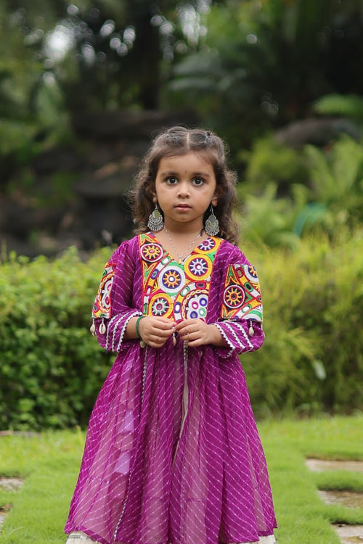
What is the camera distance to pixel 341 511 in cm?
717

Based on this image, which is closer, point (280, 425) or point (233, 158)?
point (280, 425)

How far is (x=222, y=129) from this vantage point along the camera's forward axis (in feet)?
94.9

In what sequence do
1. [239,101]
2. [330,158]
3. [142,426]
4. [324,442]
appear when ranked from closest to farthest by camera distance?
[142,426] < [324,442] < [330,158] < [239,101]

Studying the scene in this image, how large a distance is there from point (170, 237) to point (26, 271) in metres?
5.93

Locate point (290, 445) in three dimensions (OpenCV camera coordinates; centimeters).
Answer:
(65, 103, 997)

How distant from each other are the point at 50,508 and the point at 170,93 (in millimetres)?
27960

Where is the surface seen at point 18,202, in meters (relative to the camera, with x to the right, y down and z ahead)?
(-3.03, -1.30, 31.22)

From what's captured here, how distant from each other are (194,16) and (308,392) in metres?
21.4

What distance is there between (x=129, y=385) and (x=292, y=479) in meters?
3.26

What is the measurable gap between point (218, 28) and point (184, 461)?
80.7ft

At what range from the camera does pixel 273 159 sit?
964 inches

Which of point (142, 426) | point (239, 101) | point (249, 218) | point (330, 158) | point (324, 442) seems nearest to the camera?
point (142, 426)

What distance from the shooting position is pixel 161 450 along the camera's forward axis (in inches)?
197

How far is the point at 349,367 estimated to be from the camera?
13155mm

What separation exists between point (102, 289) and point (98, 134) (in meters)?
26.0

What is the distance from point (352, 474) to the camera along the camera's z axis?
8548 millimetres

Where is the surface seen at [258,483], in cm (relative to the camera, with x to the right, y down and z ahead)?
(24, 66, 521)

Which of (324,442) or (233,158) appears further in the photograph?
(233,158)

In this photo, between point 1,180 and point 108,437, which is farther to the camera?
point 1,180

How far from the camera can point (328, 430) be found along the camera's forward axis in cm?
1116

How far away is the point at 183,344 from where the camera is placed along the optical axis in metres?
5.18

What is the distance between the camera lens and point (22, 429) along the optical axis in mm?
10403
